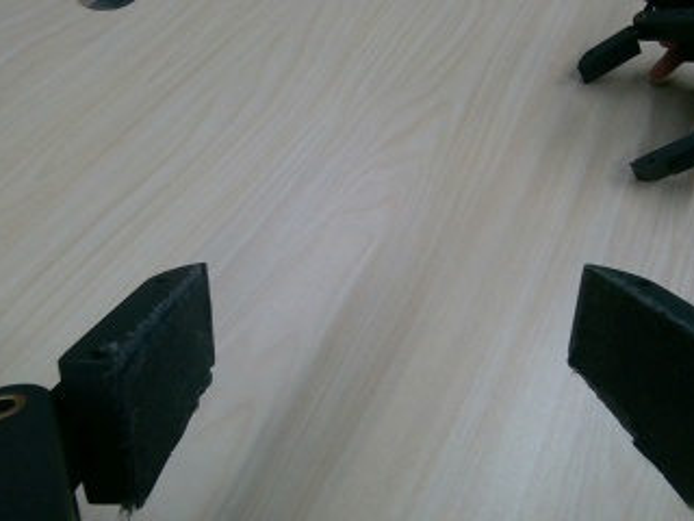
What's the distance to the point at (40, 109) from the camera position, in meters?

Approximately 0.309 meters.

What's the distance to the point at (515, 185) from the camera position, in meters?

Approximately 0.299 meters.

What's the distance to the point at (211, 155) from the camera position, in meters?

Approximately 0.298 meters.

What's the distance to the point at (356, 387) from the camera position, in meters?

Approximately 0.232 meters.

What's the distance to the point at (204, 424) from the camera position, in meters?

Approximately 0.220 meters.

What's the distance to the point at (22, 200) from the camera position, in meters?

Approximately 0.274 meters.

